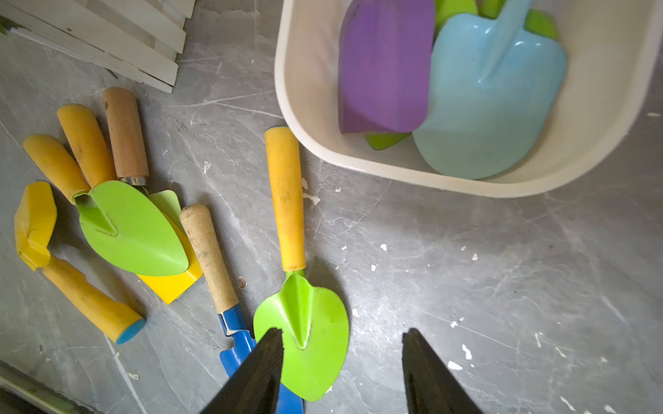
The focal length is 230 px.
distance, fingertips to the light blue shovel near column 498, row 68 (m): 0.168
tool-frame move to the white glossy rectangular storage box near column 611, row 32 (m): right 0.120 / up 0.107 / forward 0.063
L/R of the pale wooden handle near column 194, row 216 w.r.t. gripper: left
